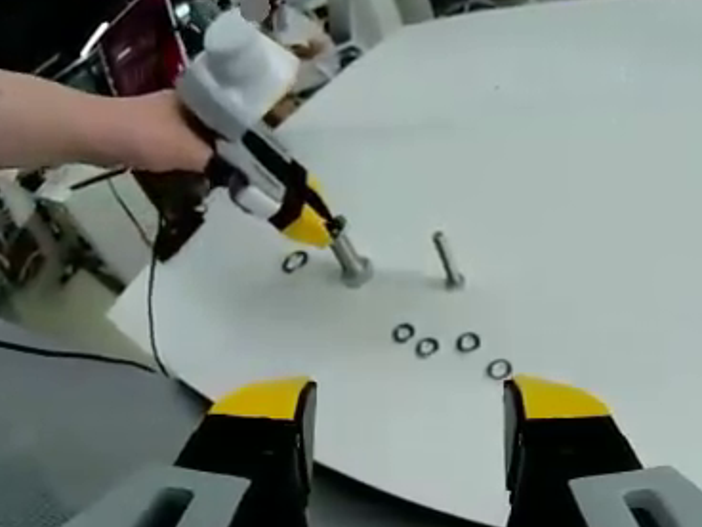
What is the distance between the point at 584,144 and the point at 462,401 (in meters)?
0.330

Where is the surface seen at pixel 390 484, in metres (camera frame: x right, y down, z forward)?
(0.023, 0.154, 0.250)

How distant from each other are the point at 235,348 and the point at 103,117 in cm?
26.4

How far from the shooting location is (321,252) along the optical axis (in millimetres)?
464

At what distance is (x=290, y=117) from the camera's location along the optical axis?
2.847 feet

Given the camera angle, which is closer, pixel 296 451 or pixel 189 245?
pixel 296 451

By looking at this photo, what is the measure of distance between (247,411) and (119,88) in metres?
1.059

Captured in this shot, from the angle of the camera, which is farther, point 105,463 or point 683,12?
point 683,12

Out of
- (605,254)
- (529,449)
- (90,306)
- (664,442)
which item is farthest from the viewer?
(90,306)

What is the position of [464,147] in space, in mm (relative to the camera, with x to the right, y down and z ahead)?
(147, -148, 494)

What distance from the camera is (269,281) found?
18.40 inches

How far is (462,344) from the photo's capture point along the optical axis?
0.305 m

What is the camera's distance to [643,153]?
13.56 inches

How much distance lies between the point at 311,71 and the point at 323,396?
2241 mm

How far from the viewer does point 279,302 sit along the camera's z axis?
43.5 centimetres

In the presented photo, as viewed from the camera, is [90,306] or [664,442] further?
[90,306]

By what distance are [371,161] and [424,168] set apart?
0.101 m

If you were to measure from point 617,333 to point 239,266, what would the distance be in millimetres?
434

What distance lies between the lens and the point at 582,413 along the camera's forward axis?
0.267ft

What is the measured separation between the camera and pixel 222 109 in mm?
248

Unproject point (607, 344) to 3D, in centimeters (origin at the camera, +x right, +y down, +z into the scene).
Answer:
(18.0, 6.5, 24.5)

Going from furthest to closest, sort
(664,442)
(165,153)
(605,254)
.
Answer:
1. (605,254)
2. (165,153)
3. (664,442)

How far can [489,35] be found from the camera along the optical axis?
2.580 ft
